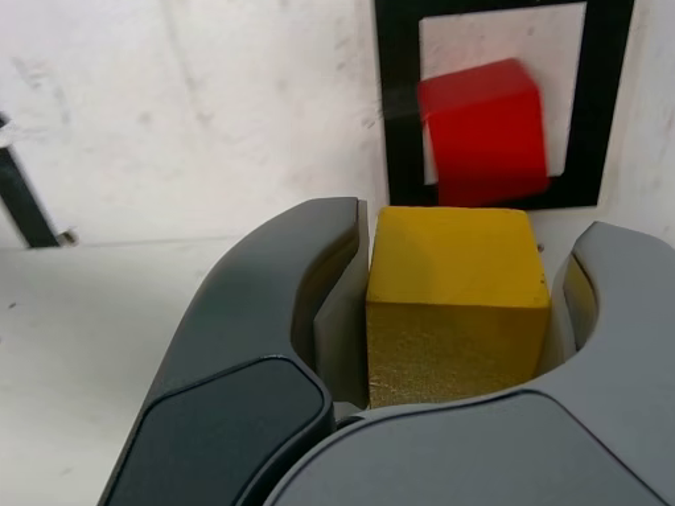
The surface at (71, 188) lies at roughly 25 cm from the camera.
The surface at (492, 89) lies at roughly 19 cm from the camera.
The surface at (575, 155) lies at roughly 23 cm from the camera.
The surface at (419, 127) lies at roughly 22 cm from the camera.
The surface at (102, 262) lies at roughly 27 cm from the camera.
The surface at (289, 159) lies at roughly 24 cm from the camera.
